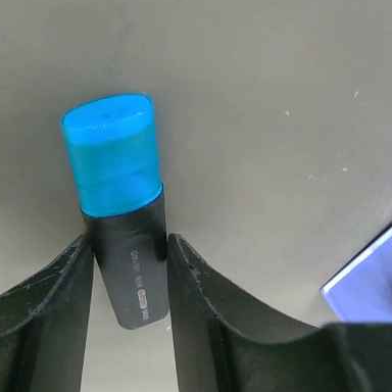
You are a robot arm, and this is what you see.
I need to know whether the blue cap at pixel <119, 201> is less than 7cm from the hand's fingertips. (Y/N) Y.
